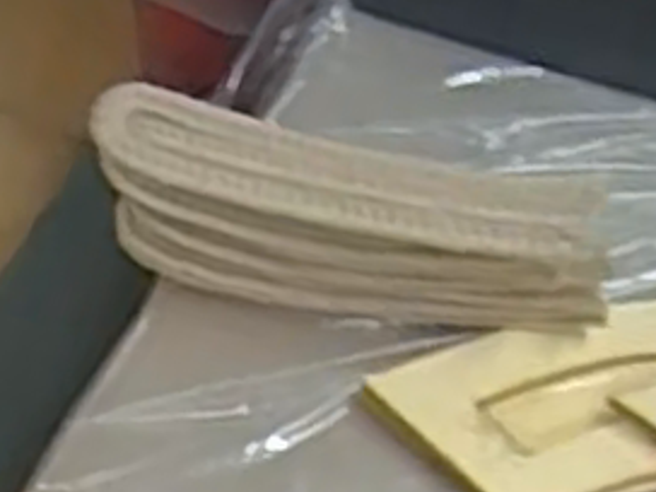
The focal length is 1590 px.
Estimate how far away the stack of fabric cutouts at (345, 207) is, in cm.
47.3
